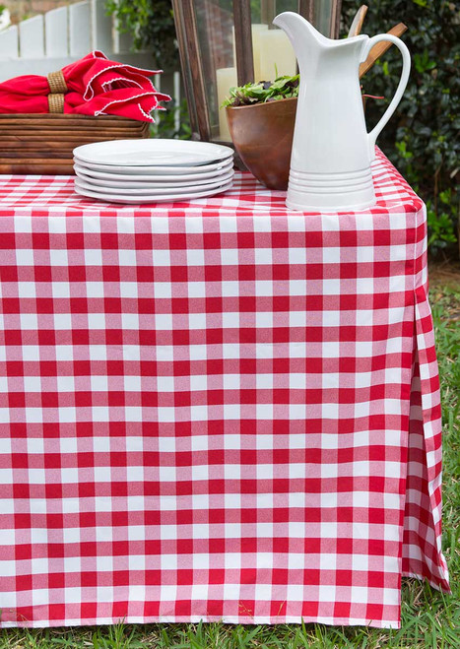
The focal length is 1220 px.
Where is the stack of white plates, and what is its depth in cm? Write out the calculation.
Location: (153, 169)
Edge pixels: (76, 171), (231, 169)
Apparent size = √((231 - 76)² + (171 - 169)²) = 155 px
Real size ≈ 27.7 cm
Depth = focal length × real size / apparent size = 1220 × 27.7 / 155 = 218.0 cm
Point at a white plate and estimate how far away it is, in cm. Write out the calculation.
Location: (153, 153)
Edge pixels: (74, 153), (231, 153)
Apparent size = 231 - 74 = 157 px
Real size ≈ 29.7 cm
Depth = focal length × real size / apparent size = 1220 × 29.7 / 157 = 230.8 cm
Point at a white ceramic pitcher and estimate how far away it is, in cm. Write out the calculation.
Location: (332, 118)
Edge pixels: (332, 39), (334, 209)
Apparent size = √((334 - 332)² + (209 - 39)²) = 170 px
Real size ≈ 28.5 cm
Depth = focal length × real size / apparent size = 1220 × 28.5 / 170 = 204.5 cm
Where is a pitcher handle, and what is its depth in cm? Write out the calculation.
Location: (398, 90)
Edge pixels: (371, 161), (393, 35)
Apparent size = √((393 - 371)² + (161 - 35)²) = 128 px
Real size ≈ 21.7 cm
Depth = focal length × real size / apparent size = 1220 × 21.7 / 128 = 206.8 cm
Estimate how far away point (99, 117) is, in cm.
240.2
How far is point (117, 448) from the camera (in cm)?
216.3
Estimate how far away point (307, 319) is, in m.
2.11
